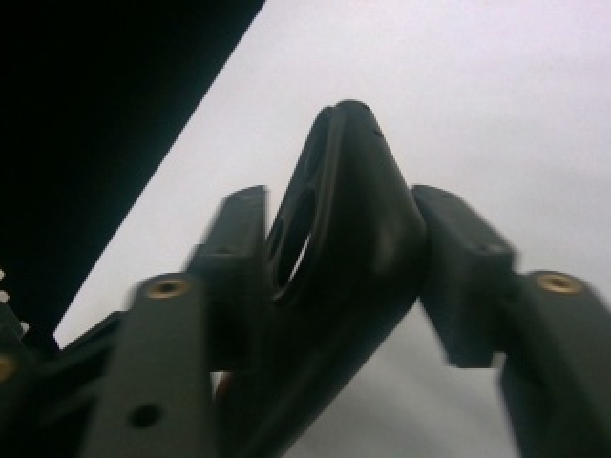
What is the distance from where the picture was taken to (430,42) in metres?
0.299

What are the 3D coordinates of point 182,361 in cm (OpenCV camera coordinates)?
(-1.7, 1.8, 5.8)

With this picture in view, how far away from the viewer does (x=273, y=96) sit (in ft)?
1.336

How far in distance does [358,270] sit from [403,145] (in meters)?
0.206

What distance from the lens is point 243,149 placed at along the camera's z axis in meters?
0.397

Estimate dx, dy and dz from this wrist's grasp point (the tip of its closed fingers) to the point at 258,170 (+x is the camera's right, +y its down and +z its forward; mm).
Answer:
(-50, -57, 252)

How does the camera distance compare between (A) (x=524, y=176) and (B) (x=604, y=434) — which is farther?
(A) (x=524, y=176)

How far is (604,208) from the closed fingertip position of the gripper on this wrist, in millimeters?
137

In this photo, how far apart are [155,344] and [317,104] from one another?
318 millimetres

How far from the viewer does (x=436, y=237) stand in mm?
85

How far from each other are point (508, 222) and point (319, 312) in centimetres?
15.3

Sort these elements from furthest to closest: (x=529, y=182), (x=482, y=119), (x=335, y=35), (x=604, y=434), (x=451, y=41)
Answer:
(x=335, y=35)
(x=451, y=41)
(x=482, y=119)
(x=529, y=182)
(x=604, y=434)

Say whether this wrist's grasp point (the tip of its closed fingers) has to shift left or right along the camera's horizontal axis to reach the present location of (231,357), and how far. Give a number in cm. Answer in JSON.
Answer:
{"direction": "left", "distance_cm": 2.4}

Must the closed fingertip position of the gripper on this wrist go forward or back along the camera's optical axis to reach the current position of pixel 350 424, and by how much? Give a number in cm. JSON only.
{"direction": "forward", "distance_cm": 9.4}

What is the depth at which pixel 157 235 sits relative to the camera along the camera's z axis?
16.90 inches

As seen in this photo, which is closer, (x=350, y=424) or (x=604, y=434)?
(x=604, y=434)

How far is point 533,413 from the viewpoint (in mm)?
66

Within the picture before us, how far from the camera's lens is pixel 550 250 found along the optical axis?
184mm

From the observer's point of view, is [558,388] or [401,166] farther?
[401,166]

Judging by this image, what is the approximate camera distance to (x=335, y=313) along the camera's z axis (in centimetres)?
8.1

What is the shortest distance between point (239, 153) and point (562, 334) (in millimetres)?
363

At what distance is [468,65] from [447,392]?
20.0 cm

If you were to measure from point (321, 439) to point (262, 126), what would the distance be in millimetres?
279

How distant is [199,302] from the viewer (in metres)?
0.071

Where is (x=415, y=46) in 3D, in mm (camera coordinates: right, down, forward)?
(82, -136, 308)

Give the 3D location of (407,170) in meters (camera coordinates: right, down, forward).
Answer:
(0.063, -0.036, 0.257)

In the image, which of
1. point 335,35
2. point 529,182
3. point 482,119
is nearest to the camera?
point 529,182
